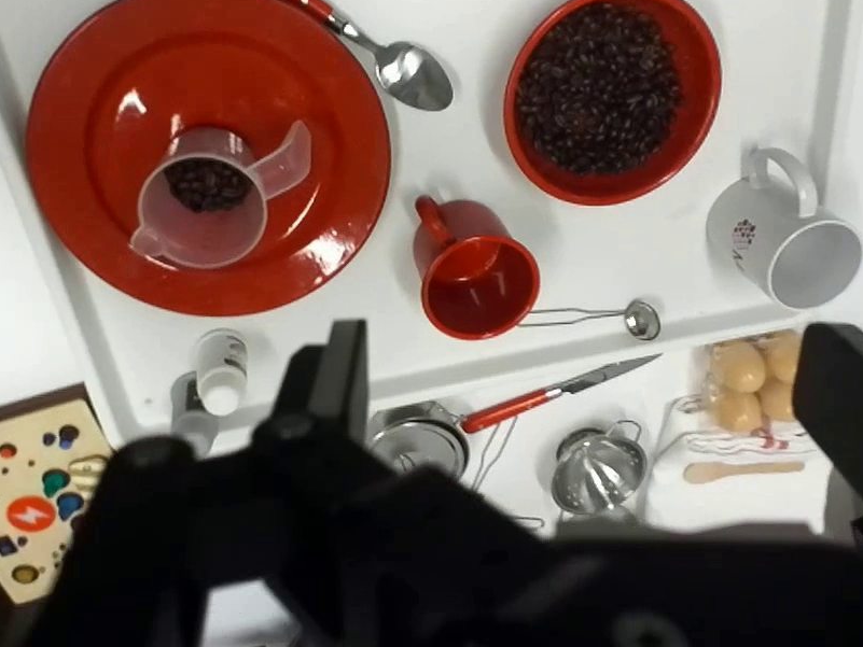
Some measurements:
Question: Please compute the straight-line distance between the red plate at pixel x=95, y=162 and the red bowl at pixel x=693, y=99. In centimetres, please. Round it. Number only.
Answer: 45

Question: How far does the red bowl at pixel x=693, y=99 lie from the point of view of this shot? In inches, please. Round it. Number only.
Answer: 24

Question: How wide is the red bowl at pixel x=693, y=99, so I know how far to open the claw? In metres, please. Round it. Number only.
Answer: 0.16

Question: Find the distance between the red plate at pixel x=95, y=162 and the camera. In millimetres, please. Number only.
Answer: 577

